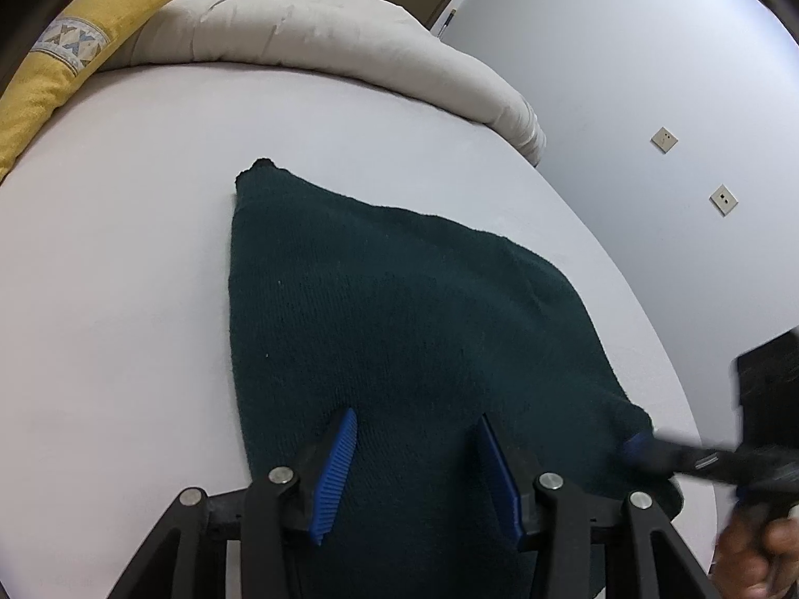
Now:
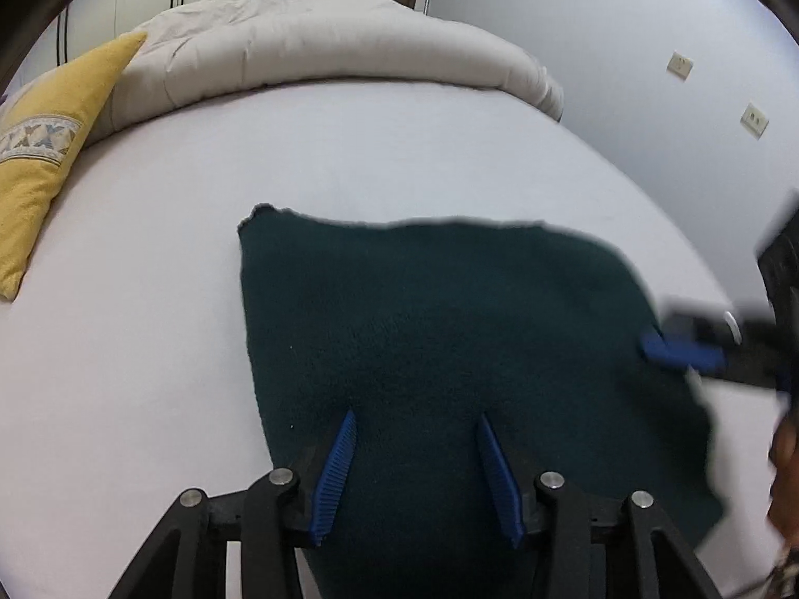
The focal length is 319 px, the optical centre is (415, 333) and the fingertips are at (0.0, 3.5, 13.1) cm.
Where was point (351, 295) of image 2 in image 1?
[342, 254]
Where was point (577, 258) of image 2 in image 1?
[534, 271]
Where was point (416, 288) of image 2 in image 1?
[401, 261]
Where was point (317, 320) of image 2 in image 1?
[308, 269]
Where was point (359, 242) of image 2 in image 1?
[349, 213]
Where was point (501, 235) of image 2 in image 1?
[472, 239]
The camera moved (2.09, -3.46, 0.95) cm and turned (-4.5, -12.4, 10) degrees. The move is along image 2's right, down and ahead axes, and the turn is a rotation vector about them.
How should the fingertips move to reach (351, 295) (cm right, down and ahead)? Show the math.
In image 1: (342, 254)
Lens distortion: small
Without the rotation = (342, 254) rotated by (4.5, 12.4, -10) degrees = (397, 238)
Disparity in y = 238 - 295 = -57 px
Pixels from centre = 238 - 333 = -95 px
Depth = (focal length × move down - pixels from centre × move ahead) / disparity = (319 × (-3.46) - (-95) × 0.95) / (-57) = (-1103.74 - (-90.25)) / (-57) = -1013.49 / (-57) = 17.8 cm
Right of the camera = (x - centre x) × depth / focal length = (351 - 415) × 17.8 / 319 = -3.6 cm
Down from the camera = (y - centre y) × depth / focal length = (295 - 333) × 17.8 / 319 = -2.1 cm
From the fingertips = (right, down, depth) - fingertips = (-3.6, -2.1, 17.8) - (0.0, 3.5, 13.1) = (-3.6, -5.6, 4.7) cm
Between the fingers? no
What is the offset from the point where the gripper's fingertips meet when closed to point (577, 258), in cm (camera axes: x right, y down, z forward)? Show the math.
In image 1: (534, 271)
Lens distortion: large, but it has little effect on this depth
Without the rotation = (534, 271) rotated by (4.5, 12.4, -10) degrees = (607, 207)
Disparity in y = 207 - 258 = -51 px
Pixels from centre = 207 - 333 = -126 px
Depth = (focal length × move down - pixels from centre × move ahead) / disparity = (319 × (-3.46) - (-126) × 0.95) / (-51) = (-1103.74 - (-119.7)) / (-51) = -984.04 / (-51) = 19.3 cm
Right of the camera ≈ 11.1 cm
Down from the camera ≈ -5.1 cm
From the fingertips = (right, down, depth) - fingertips = (11.1, -5.1, 19.3) - (0.0, 3.5, 13.1) = (11.1, -8.6, 6.2) cm
Between the fingers? no
